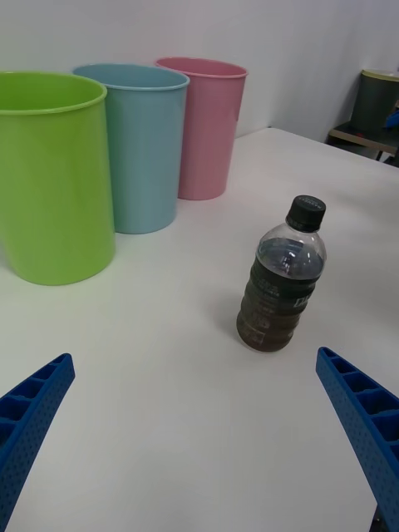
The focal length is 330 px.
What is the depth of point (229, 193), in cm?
68.6
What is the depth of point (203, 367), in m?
0.361
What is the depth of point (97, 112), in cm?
34.3
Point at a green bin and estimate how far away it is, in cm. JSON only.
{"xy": [52, 179], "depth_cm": 34.3}
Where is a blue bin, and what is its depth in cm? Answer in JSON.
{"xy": [143, 145], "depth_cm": 44.7}
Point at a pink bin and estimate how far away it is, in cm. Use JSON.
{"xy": [204, 125], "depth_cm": 55.2}
